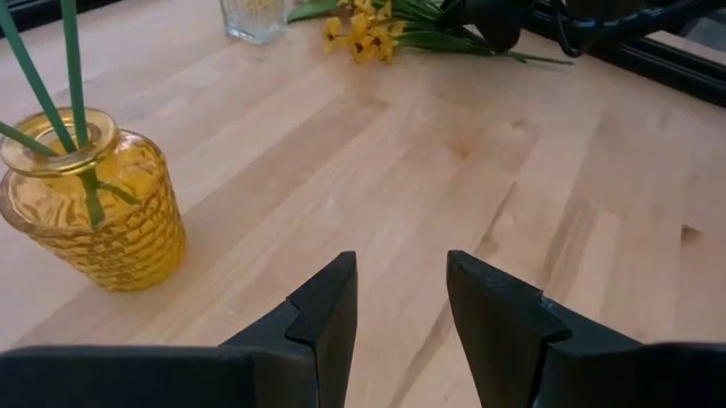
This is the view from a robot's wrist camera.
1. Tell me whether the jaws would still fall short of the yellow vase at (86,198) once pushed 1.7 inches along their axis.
Yes.
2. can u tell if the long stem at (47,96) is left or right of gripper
Hmm, left.
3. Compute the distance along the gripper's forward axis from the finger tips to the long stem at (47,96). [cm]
Roughly 7.2 centimetres ahead of the tips.
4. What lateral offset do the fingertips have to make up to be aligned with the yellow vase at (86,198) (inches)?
Roughly 5.5 inches left.
